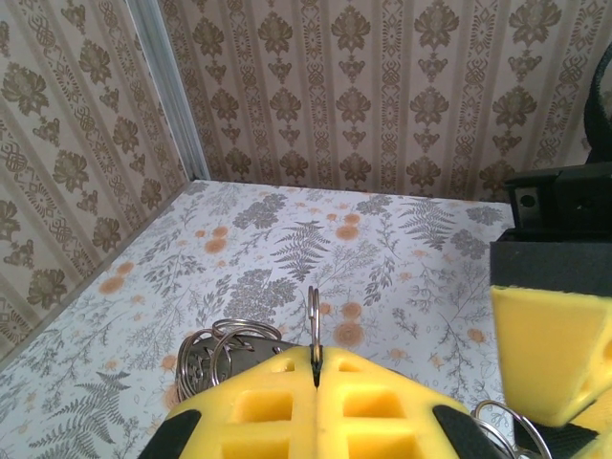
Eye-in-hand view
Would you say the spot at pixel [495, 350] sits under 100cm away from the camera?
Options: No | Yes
Yes

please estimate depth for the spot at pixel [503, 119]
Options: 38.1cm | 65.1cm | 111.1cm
65.1cm

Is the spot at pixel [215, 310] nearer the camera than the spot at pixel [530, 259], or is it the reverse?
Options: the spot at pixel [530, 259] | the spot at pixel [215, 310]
the spot at pixel [530, 259]

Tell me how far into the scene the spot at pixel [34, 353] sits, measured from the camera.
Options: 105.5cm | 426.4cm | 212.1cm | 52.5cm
52.5cm

